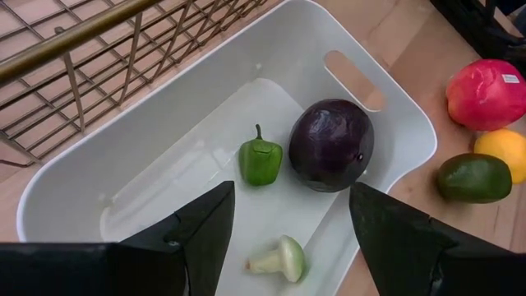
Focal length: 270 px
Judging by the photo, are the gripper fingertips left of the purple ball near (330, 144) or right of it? left
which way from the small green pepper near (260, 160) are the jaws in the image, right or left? right
